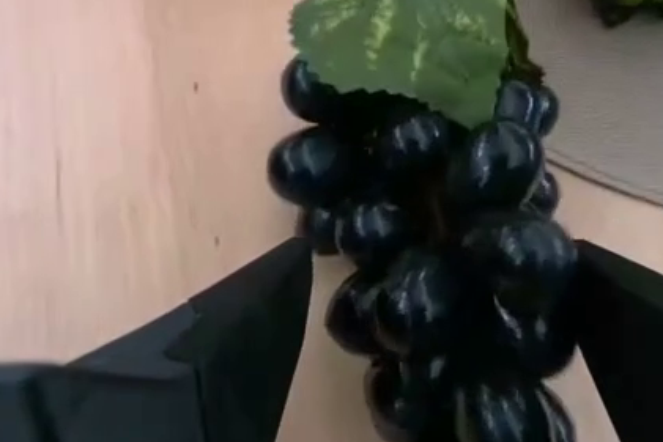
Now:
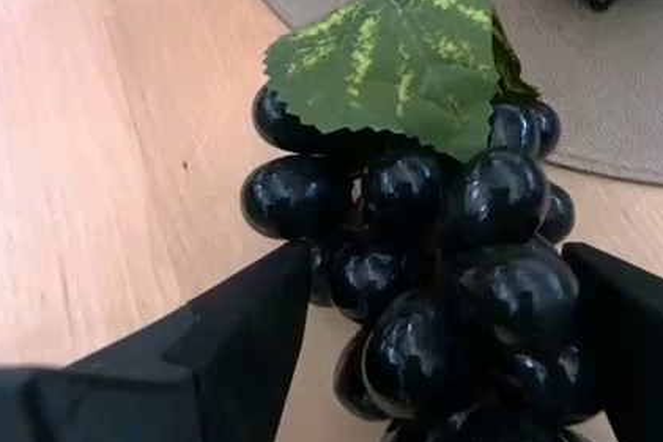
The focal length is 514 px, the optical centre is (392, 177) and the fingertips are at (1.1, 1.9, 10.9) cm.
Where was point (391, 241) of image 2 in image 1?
[396, 194]
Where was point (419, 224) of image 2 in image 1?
[424, 181]
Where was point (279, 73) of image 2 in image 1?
[303, 33]
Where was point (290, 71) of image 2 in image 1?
[313, 32]
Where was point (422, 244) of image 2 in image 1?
[426, 200]
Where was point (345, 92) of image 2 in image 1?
[364, 55]
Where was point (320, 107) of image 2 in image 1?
[339, 69]
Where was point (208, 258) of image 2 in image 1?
[205, 181]
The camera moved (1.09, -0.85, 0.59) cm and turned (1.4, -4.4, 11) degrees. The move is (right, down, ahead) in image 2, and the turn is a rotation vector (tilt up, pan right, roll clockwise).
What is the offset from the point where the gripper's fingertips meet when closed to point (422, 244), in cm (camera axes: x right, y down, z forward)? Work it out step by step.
Same point in image 1: (426, 200)
Lens distortion: small
Corrected for the turn = (426, 200) rotated by (-1.4, 4.4, -11) degrees = (471, 202)
Parallax in x = 471 - 422 = 49 px
Pixels from centre = 471 - 392 = 79 px
Depth = (focal length × move right - pixels from centre × move ahead) / parallax = (514 × 1.09 - 79 × 0.59) / 49 = (560.26 - 46.61) / 49 = 513.65 / 49 = 10.5 cm
Right of the camera = (x - centre x) × depth / focal length = (422 - 392) × 10.5 / 514 = 0.6 cm
Down from the camera = (y - centre y) × depth / focal length = (244 - 177) × 10.5 / 514 = 1.4 cm
From the fingertips = (right, down, depth) - fingertips = (0.6, 1.4, 10.5) - (1.1, 1.9, 10.9) = (-0.5, -0.5, -0.4) cm
Is that point where the fingertips would close? yes
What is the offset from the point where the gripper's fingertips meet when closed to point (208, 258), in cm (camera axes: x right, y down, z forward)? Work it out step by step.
Same point in image 1: (205, 181)
Lens distortion: small
Corrected for the turn = (205, 181) rotated by (-1.4, 4.4, -11) degrees = (253, 224)
Parallax in x = 253 - 208 = 45 px
Pixels from centre = 253 - 392 = -139 px
Depth = (focal length × move right - pixels from centre × move ahead) / parallax = (514 × 1.09 - (-139) × 0.59) / 45 = (560.26 - (-82.01)) / 45 = 642.27 / 45 = 14.3 cm
Right of the camera = (x - centre x) × depth / focal length = (208 - 392) × 14.3 / 514 = -5.1 cm
Down from the camera = (y - centre y) × depth / focal length = (258 - 177) × 14.3 / 514 = 2.3 cm
From the fingertips = (right, down, depth) - fingertips = (-5.1, 2.3, 14.3) - (1.1, 1.9, 10.9) = (-6.2, 0.4, 3.4) cm
Is that point where the fingertips would close? no
